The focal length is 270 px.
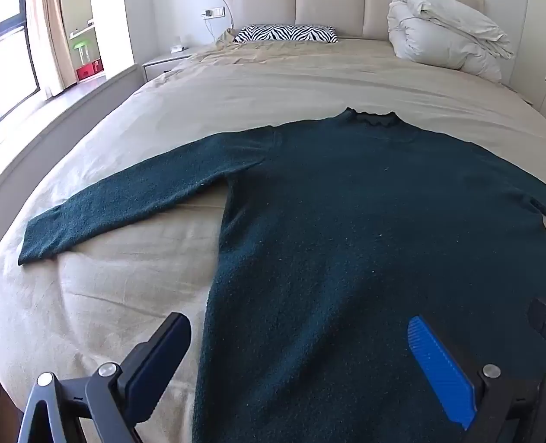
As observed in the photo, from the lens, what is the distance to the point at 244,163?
13.48 inches

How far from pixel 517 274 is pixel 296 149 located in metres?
0.337

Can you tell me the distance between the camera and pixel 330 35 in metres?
1.266

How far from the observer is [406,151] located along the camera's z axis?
14.23 inches

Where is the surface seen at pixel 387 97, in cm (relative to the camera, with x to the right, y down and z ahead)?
(27.1, -30.9, 55.5)

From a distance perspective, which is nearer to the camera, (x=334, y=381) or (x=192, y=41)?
(x=334, y=381)

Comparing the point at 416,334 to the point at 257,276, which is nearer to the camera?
the point at 416,334

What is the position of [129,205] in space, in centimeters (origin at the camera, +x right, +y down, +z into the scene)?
(-18.6, -2.2, 30.7)

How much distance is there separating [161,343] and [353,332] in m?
0.149

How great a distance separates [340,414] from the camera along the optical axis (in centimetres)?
14.2

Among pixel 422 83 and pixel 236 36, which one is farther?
pixel 236 36

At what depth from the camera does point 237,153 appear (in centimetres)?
36.4

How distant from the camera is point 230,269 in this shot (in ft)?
0.756

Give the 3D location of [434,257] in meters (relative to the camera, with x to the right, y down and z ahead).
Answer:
(0.160, 0.035, 0.227)

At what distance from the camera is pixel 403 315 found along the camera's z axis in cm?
19.0

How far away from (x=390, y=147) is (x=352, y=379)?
1.092ft

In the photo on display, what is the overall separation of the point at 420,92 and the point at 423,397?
75.0cm

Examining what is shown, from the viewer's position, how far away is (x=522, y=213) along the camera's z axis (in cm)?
26.5

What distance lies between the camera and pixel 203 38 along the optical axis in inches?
70.85

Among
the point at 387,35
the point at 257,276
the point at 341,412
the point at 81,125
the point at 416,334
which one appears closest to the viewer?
the point at 416,334

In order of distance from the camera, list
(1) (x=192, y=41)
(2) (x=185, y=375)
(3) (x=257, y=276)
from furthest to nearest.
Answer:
(1) (x=192, y=41) → (3) (x=257, y=276) → (2) (x=185, y=375)

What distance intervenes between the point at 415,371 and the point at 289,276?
13.3 centimetres

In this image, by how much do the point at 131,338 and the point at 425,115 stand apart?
0.636 meters
